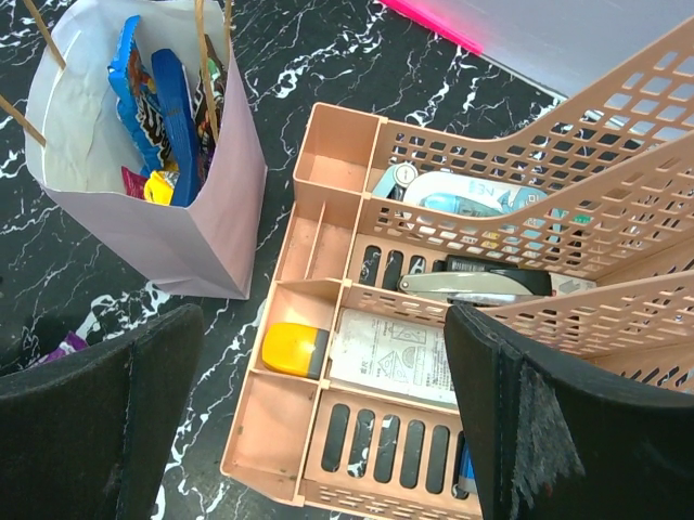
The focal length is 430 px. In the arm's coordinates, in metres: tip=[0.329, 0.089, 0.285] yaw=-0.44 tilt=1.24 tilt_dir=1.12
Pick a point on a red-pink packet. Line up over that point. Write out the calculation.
Red-pink packet: pixel (133, 181)
Going straight down, the gripper lands at: (319, 370)
Error right in the image ≈ -0.153 m
Error up in the image ≈ 0.147 m
Image right, in the arm's axes = (cos(yaw), sin(yaw)) = (cos(-0.44), sin(-0.44)) = (0.905, -0.426)
Image up, in the arm's axes = (-sin(yaw), cos(yaw)) = (0.426, 0.905)
Move = error right × image right + error up × image up = -0.153 × (0.905, -0.426) + 0.147 × (0.426, 0.905) = (-0.076, 0.198) m
Goal = tip + move = (0.329, 0.089) + (-0.076, 0.198) = (0.253, 0.287) m
Length of the move = √((-0.076)² + 0.198²) = 0.212 m
Lined up already (within 0.02 m)? 0.212 ≥ 0.02, so no
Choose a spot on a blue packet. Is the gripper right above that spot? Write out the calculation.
Blue packet: pixel (167, 67)
Going straight down, the gripper lands at: (319, 370)
Error right in the image ≈ -0.110 m
Error up in the image ≈ 0.194 m
Image right, in the arm's axes = (cos(yaw), sin(yaw)) = (cos(-0.44), sin(-0.44)) = (0.905, -0.426)
Image up, in the arm's axes = (-sin(yaw), cos(yaw)) = (0.426, 0.905)
Move = error right × image right + error up × image up = -0.110 × (0.905, -0.426) + 0.194 × (0.426, 0.905) = (-0.017, 0.222) m
Goal = tip + move = (0.329, 0.089) + (-0.017, 0.222) = (0.312, 0.311) m
Length of the move = √((-0.017)² + 0.222²) = 0.223 m
Lined up (within 0.02 m)? 0.223 ≥ 0.02, so no
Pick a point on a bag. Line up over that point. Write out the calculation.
Bag: pixel (193, 249)
Going straight down, the gripper lands at: (319, 370)
Error right in the image ≈ -0.086 m
Error up in the image ≈ 0.073 m
Image right, in the arm's axes = (cos(yaw), sin(yaw)) = (cos(-0.44), sin(-0.44)) = (0.905, -0.426)
Image up, in the arm's axes = (-sin(yaw), cos(yaw)) = (0.426, 0.905)
Move = error right × image right + error up × image up = -0.086 × (0.905, -0.426) + 0.073 × (0.426, 0.905) = (-0.047, 0.103) m
Goal = tip + move = (0.329, 0.089) + (-0.047, 0.103) = (0.282, 0.192) m
Length of the move = √((-0.047)² + 0.103²) = 0.113 m
Lined up already (within 0.02 m)? 0.113 ≥ 0.02, so no
